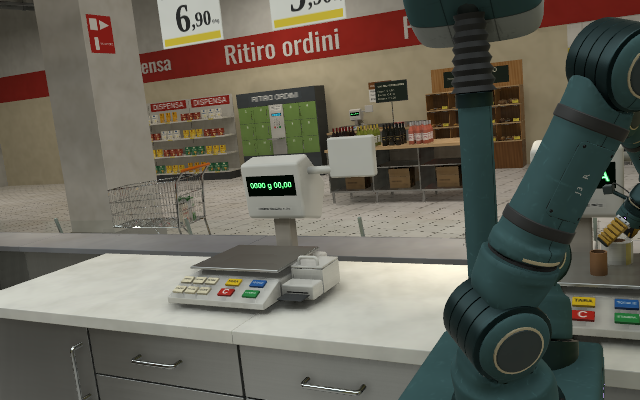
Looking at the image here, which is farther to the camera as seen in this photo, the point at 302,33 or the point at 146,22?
the point at 146,22

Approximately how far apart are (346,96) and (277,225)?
409.75 inches

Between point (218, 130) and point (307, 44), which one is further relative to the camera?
point (218, 130)

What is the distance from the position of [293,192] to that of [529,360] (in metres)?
1.389

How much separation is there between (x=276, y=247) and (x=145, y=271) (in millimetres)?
613

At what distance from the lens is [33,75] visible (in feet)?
53.384

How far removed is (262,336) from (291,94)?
11.071 metres

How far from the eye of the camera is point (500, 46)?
35.487 feet

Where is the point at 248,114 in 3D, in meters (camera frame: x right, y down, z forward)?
(-1.550, -1.853, 12.915)

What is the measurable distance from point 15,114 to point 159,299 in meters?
17.208

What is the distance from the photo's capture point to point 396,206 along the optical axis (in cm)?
809.1

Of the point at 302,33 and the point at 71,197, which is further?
the point at 302,33

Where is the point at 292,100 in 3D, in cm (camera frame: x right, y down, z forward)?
(-57.1, -206.6, 1237.5)

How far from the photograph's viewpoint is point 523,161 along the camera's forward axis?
1062.5cm

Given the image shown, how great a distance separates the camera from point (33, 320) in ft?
6.618

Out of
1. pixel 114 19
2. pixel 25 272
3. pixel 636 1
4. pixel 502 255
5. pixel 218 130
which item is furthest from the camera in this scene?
pixel 218 130

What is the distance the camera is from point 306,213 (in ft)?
6.900

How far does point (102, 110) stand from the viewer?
264.54 inches

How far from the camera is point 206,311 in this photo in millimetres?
1823

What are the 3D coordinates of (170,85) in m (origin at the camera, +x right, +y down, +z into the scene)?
(-3.586, -2.746, 14.293)

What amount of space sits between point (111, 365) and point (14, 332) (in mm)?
459

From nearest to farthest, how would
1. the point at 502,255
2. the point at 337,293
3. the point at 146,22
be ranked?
1. the point at 502,255
2. the point at 337,293
3. the point at 146,22

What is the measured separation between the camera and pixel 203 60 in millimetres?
13712
